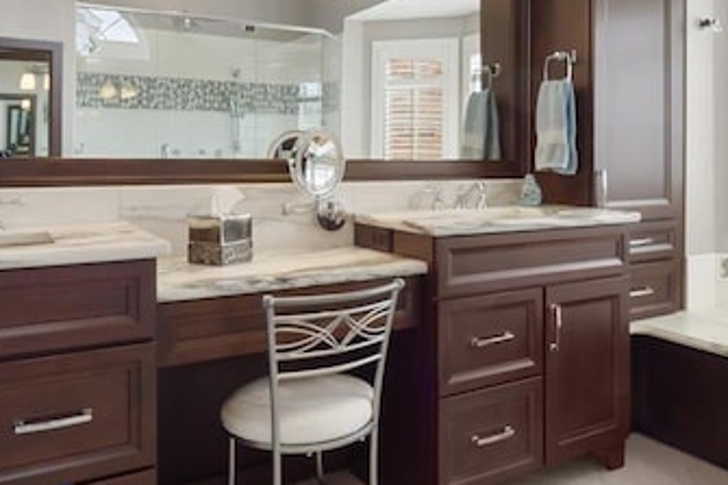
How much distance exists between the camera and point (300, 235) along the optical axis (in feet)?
7.94

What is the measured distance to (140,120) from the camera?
2.15m

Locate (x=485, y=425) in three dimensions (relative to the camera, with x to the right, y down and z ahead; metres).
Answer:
(0.41, 0.60, 2.17)

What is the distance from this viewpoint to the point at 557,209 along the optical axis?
253 cm

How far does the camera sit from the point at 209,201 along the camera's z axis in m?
2.22

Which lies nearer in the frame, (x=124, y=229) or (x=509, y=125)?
(x=124, y=229)

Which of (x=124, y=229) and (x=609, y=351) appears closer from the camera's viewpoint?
(x=124, y=229)

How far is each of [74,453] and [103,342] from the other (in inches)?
10.0

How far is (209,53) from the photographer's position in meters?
2.24

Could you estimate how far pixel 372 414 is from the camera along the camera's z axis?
6.31ft

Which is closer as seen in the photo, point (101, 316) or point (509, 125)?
point (101, 316)

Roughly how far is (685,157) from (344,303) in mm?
1967

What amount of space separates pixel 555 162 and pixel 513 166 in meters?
0.28

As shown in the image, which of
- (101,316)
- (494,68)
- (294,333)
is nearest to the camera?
(101,316)

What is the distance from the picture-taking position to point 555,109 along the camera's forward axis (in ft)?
8.39

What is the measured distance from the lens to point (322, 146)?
2376mm

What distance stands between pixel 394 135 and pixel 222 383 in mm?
1136

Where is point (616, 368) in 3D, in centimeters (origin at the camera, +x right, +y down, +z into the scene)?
(97, 47, 243)

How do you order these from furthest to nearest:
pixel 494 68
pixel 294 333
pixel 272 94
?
pixel 494 68, pixel 272 94, pixel 294 333

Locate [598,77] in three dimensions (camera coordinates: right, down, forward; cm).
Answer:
(99, -69, 255)

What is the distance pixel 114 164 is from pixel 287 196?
592mm

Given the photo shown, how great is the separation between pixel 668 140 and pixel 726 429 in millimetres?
1230

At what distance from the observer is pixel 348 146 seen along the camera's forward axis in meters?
2.50
